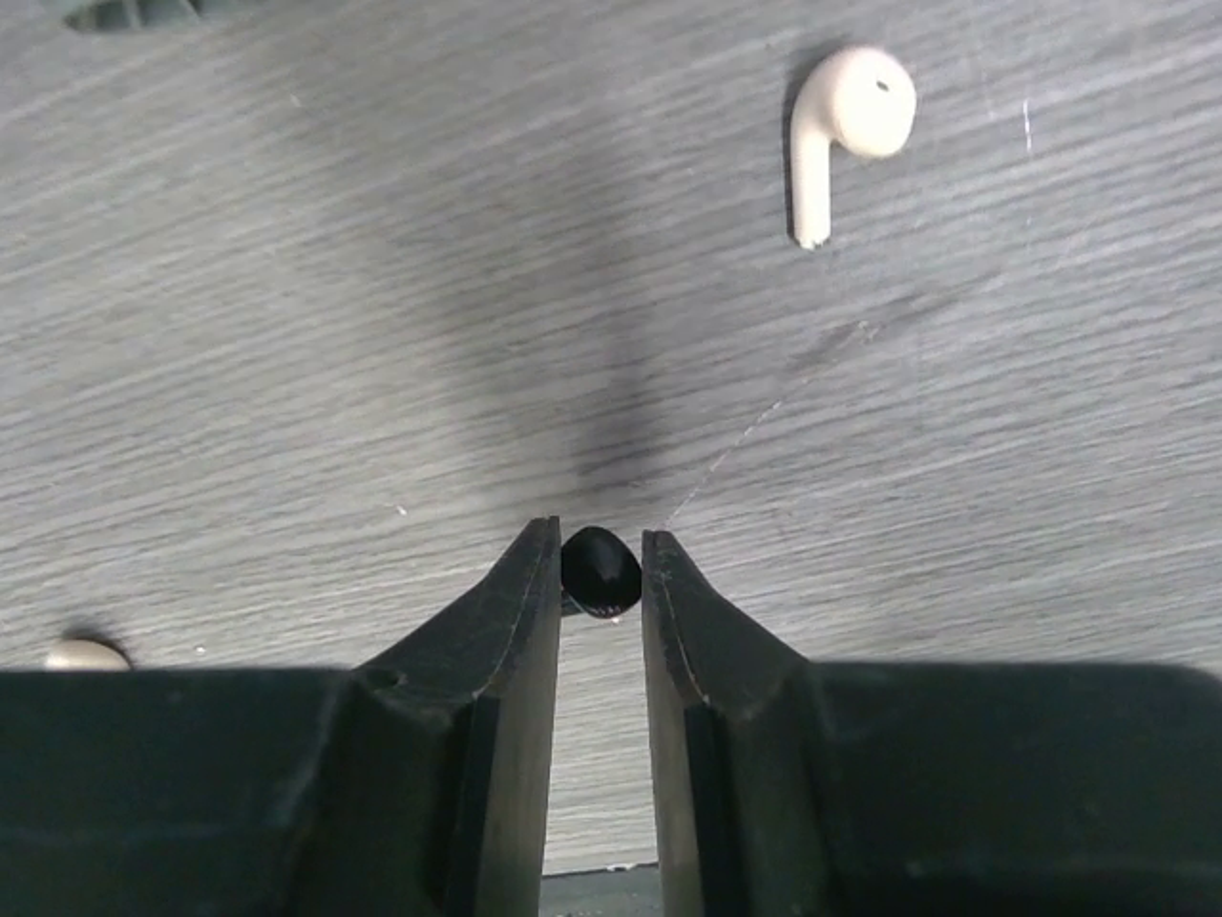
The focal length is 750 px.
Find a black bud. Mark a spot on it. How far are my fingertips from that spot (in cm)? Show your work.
Where the fingertips would meet: at (599, 548), depth ≈ 14.9 cm
Black bud: at (600, 572), depth ≈ 14.6 cm
Forward = object depth - fingertip depth = 14.6 - 14.9 = -0.3 cm
Right of the fingertips ≈ 0.0 cm
Down from the fingertips ≈ 0.4 cm
Total distance = √(forward² + right² + down²) = √((-0.3)² + 0.0² + 0.4²) = 0.5 cm
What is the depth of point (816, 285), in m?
0.14
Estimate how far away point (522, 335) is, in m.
0.15
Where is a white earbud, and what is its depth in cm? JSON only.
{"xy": [854, 104], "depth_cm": 11.1}
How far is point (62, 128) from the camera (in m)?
0.13
